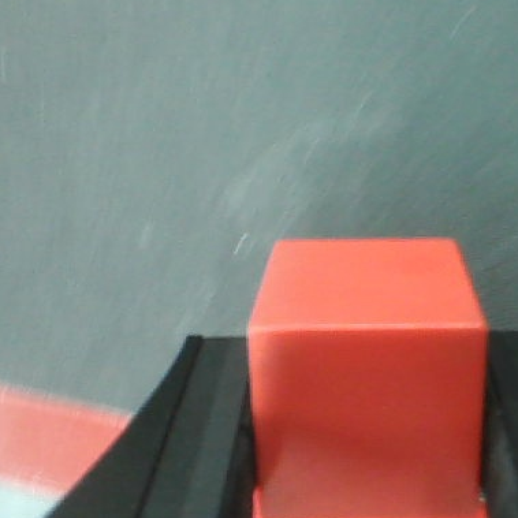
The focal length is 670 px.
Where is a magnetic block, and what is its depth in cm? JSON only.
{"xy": [368, 334], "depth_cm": 9.3}
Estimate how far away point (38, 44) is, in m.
0.309
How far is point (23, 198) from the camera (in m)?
0.285
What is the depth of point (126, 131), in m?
0.286
